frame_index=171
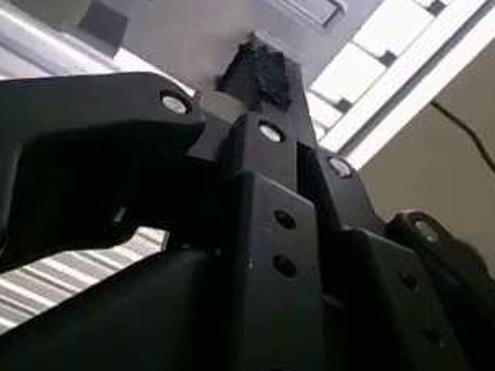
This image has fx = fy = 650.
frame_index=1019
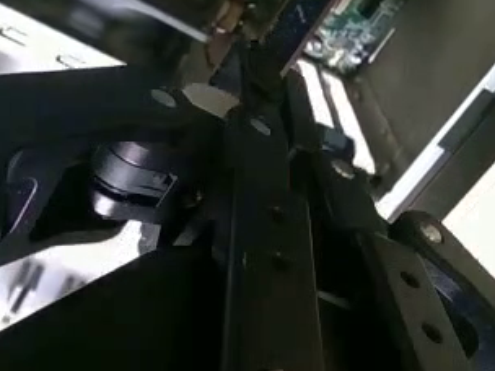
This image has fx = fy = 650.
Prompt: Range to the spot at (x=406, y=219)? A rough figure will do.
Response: The z-distance from the camera to the spot at (x=406, y=219) is 12 cm.

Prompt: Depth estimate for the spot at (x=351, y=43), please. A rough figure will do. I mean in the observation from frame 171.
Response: The spot at (x=351, y=43) lies at roughly 36 cm from the camera.

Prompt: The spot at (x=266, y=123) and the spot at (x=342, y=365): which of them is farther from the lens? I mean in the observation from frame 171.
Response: Comparing how far the spot at (x=266, y=123) and the spot at (x=342, y=365) are from the camera, the farther is the spot at (x=266, y=123).

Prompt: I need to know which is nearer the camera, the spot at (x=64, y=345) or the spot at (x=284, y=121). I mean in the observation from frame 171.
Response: Checking the spot at (x=64, y=345) against the spot at (x=284, y=121), the one with less depth is the spot at (x=64, y=345).

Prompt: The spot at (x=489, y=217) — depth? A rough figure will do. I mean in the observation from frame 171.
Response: Measured from the camera, the spot at (x=489, y=217) is 154 cm away.

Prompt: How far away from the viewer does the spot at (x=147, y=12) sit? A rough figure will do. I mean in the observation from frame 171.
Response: From the lens, the spot at (x=147, y=12) is about 34 cm away.

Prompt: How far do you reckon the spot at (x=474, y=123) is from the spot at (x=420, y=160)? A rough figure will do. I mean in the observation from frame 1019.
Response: The spot at (x=474, y=123) and the spot at (x=420, y=160) are 3 cm apart.

